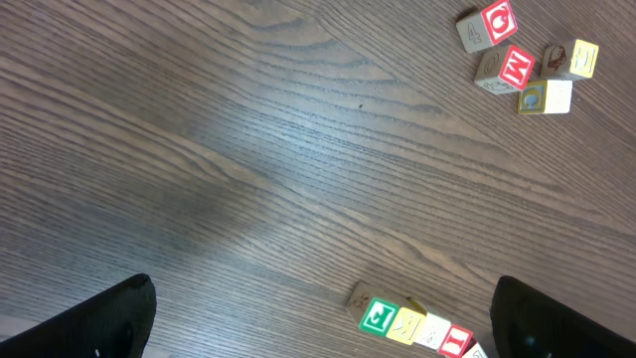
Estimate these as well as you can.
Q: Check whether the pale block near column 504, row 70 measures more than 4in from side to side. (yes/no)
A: No.
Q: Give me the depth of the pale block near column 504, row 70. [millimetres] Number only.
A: 273
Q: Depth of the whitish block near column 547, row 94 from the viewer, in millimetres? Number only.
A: 291
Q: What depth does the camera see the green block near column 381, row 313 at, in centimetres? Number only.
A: 27.2
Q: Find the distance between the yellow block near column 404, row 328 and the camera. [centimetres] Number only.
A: 28.1
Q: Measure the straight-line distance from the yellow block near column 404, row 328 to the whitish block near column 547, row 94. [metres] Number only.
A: 0.246
